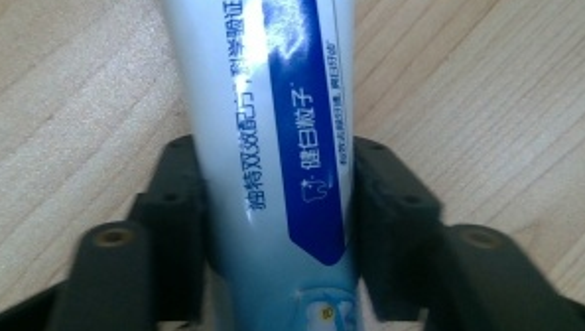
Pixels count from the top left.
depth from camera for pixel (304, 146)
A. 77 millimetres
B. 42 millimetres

A

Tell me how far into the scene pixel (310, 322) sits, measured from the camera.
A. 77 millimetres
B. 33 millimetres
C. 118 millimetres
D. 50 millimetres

A

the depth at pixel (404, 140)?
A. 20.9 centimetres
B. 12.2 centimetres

B

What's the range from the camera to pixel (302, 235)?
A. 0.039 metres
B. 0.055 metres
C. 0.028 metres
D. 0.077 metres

D

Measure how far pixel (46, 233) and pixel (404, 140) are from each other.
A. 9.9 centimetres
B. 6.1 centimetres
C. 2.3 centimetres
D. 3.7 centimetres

A

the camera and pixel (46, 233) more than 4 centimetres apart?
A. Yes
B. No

A

